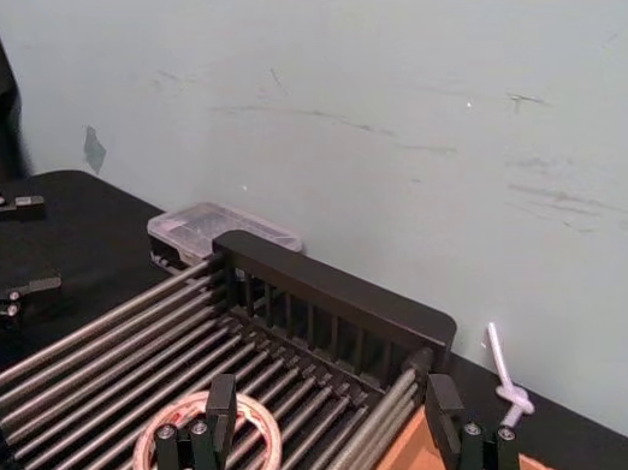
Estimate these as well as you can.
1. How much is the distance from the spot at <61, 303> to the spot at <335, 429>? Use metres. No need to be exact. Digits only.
0.31
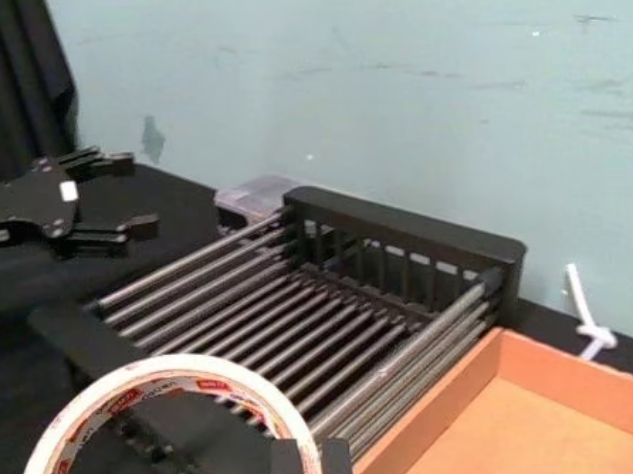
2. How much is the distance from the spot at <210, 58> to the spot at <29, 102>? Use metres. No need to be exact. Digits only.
0.47
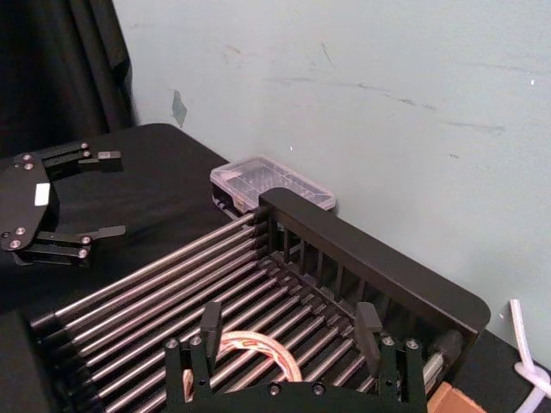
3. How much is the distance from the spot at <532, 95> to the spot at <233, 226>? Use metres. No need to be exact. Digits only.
0.25
